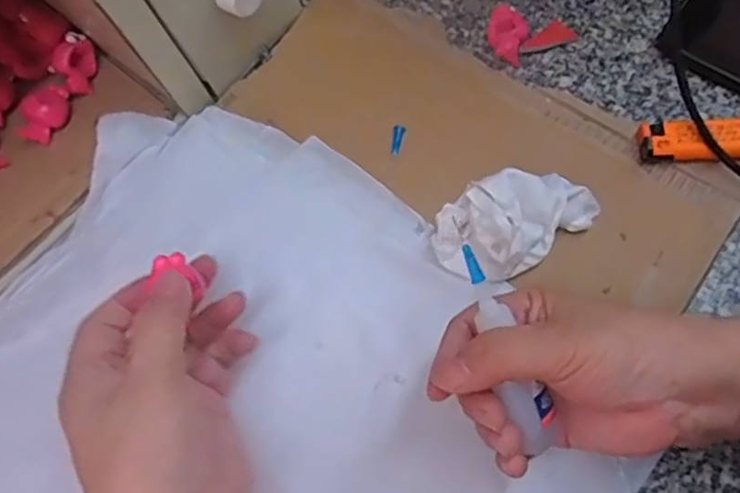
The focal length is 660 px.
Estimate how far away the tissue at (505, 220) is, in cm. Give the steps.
Opposite edges: (444, 268), (569, 181)
Real size ≈ 8.3 cm
Size in pixels = √((569 − 444)² + (268 − 181)²) = 152 px
Depth = focal length × real size ÷ size in pixels = 660 × 8.3 ÷ 152 = 36.0 cm
